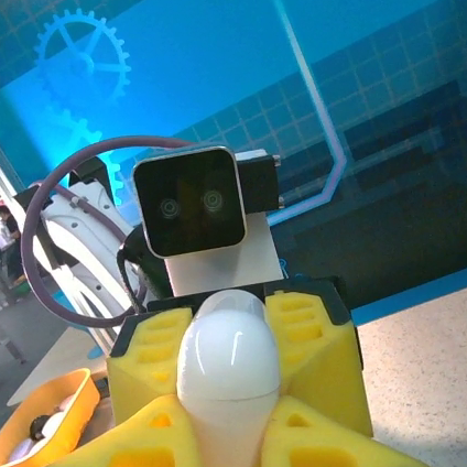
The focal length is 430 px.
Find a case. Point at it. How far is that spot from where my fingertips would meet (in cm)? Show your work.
Where the fingertips would meet: pixel (233, 425), depth ≈ 9.3 cm
Case: pixel (228, 377), depth ≈ 8.1 cm
Forward = object depth - fingertip depth = 8.1 - 9.3 = -1.2 cm
Right of the fingertips ≈ -0.1 cm
Down from the fingertips ≈ -1.4 cm
Distance = √(forward² + right² + down²) = √((-1.2)² + (-0.1)² + (-1.4)²) = 1.8 cm
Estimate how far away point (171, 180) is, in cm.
17.0
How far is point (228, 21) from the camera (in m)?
0.631
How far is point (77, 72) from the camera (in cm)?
67.8
